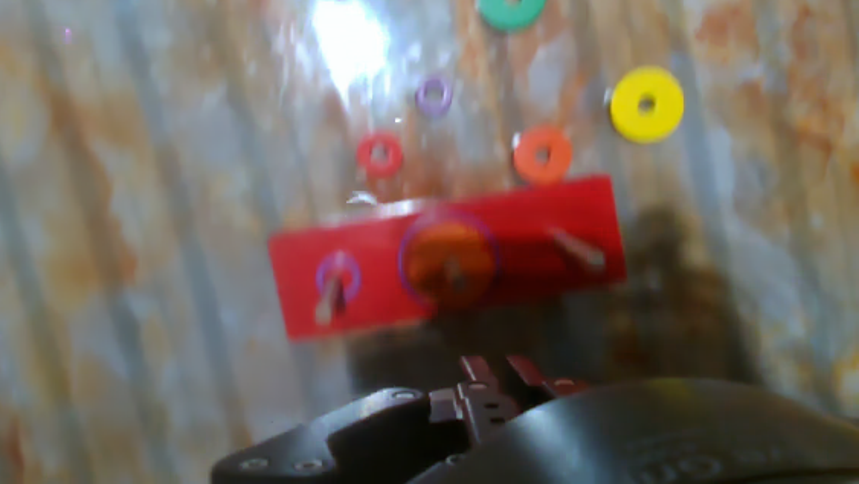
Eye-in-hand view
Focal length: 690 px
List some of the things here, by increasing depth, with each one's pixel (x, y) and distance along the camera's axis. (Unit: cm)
- purple ring: [437, 109], 35.6 cm
- yellow ring: [647, 104], 35.7 cm
- orange ring: [542, 154], 35.8 cm
- red ring: [392, 162], 35.9 cm
- red peg board: [530, 266], 35.9 cm
- orange ring: [431, 248], 36.1 cm
- purple ring: [337, 261], 36.4 cm

